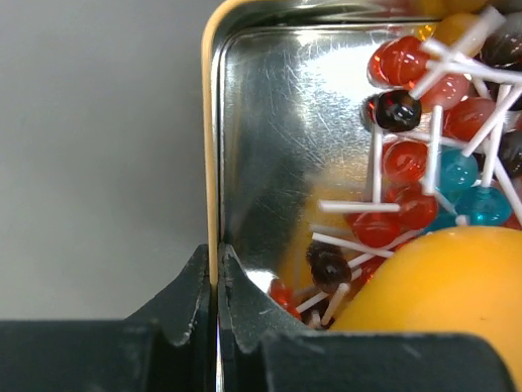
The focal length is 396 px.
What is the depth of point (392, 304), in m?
0.092
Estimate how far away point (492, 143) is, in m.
0.121
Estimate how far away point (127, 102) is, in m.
0.153
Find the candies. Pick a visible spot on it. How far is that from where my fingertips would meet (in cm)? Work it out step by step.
Where the fingertips would meet: at (215, 254), depth ≈ 14.9 cm
Candies: at (405, 163), depth ≈ 13.0 cm
Forward = object depth − fingertip depth = 13.0 − 14.9 = -1.9 cm
Right of the fingertips ≈ 6.3 cm
Down from the fingertips ≈ -3.3 cm
Distance = √(forward² + right² + down²) = √((-1.9)² + 6.3² + (-3.3)²) = 7.4 cm
